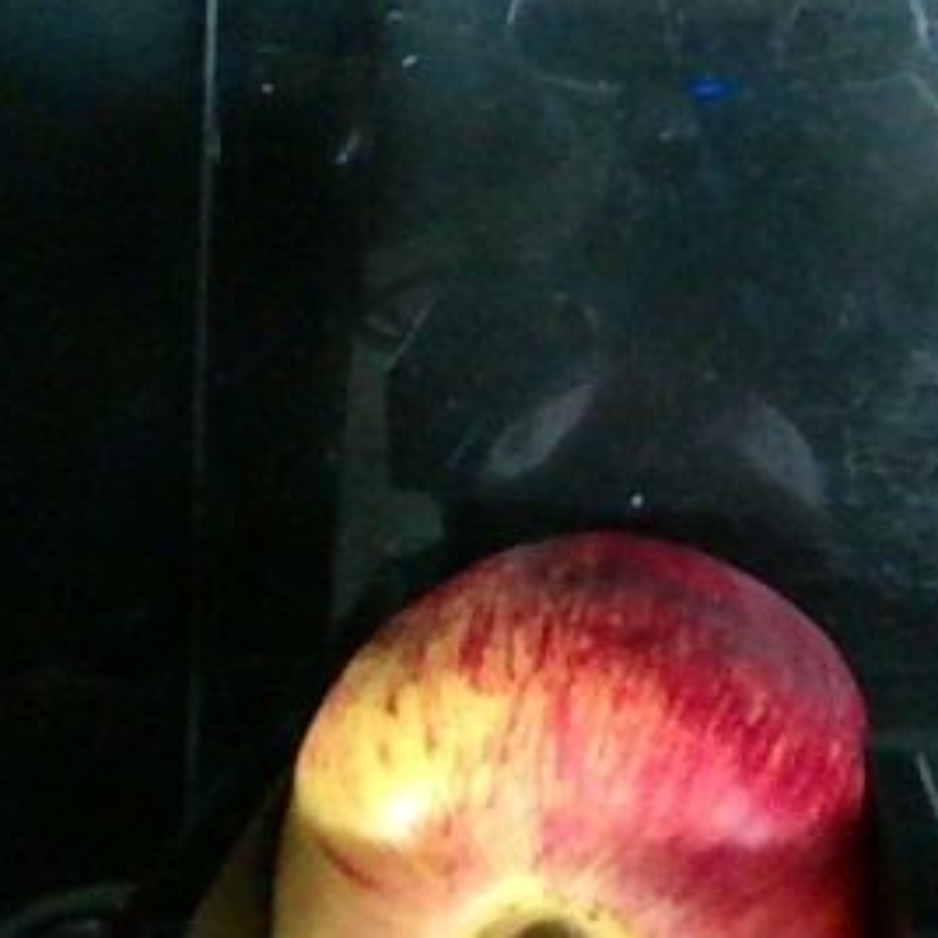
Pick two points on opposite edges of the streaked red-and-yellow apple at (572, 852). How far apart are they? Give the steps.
Physical size ≈ 5.8 cm
Edges: (281, 852), (866, 852)
Size in pixels = 866 − 281 = 585 px
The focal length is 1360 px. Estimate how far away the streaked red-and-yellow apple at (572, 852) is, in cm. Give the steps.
Depth = focal length × physical size / size in pixels = 1360 × 5.8 / 585 = 13.5 cm
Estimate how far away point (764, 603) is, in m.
0.157
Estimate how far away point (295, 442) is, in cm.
19.3
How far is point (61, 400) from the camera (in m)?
0.157
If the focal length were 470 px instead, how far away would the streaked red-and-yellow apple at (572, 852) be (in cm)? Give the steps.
Depth = focal length × physical size / size in pixels = 470 × 5.8 / 585 = 4.7 cm
